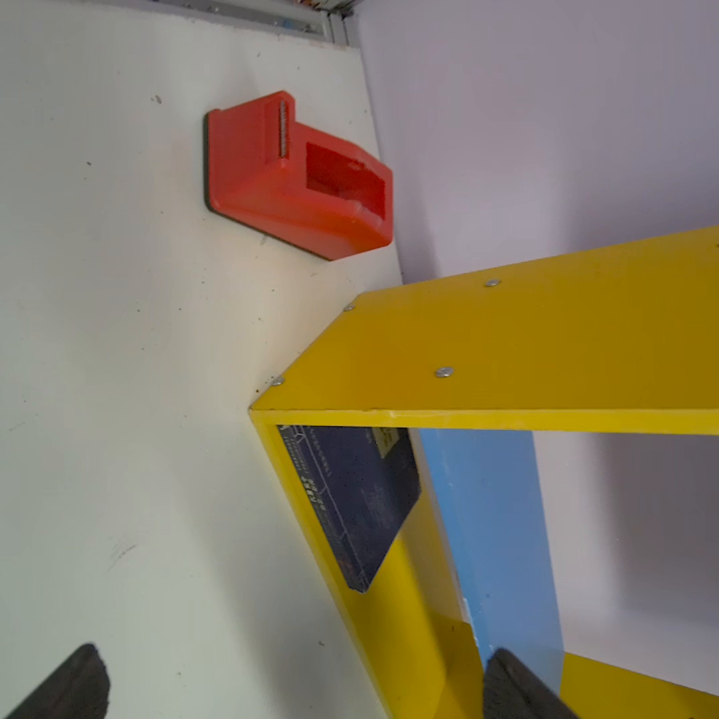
Question: To center the red tape dispenser on the gripper's axis, what sideways and vertical motion is required? Answer in a sentence.
Answer: The end effector points straight at the red tape dispenser after shifting 0.003 meters right and 0.083 meters up.

Question: How far to go forward till I'm level with the red tape dispenser? Answer in a sentence.
Answer: In the gripper's forward direction, the gap from the tips to the red tape dispenser measures 0.267 meters.

